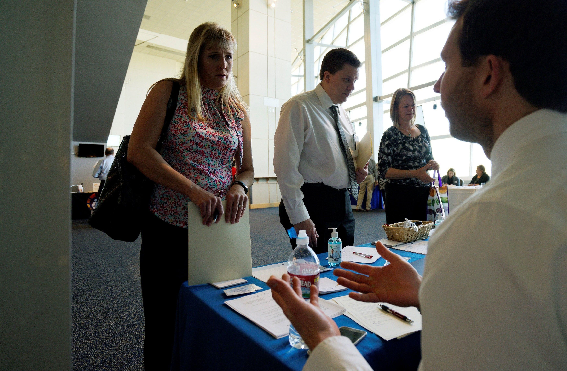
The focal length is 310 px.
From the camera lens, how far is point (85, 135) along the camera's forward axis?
28.3 feet

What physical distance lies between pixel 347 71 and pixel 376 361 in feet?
4.94

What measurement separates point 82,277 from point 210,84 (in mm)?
2856

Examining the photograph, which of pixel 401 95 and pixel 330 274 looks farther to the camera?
pixel 401 95

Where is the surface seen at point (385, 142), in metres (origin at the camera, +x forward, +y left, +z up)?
(2.43, -0.81, 0.34)

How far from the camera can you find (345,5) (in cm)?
1023

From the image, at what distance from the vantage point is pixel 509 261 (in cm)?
37

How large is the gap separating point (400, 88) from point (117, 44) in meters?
3.95

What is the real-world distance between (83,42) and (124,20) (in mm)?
784

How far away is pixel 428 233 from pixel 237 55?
8.94 meters

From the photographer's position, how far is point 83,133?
8.36m

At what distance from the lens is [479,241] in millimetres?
392

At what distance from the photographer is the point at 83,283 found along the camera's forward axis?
2.96 m

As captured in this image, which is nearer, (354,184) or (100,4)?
(354,184)

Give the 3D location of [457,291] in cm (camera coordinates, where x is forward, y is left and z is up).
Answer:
(40, -22, -14)

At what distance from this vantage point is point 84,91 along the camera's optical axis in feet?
17.8

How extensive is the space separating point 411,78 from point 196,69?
8.50 m

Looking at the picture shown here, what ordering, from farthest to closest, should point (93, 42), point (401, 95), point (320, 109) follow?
point (93, 42) → point (401, 95) → point (320, 109)

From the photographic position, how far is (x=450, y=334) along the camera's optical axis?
0.40 metres

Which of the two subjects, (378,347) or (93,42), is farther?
(93,42)

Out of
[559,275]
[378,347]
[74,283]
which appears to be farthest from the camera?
[74,283]

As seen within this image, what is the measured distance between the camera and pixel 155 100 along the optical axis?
46.0 inches

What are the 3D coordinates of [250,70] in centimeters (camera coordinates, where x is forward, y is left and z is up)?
(866, 94, 326)
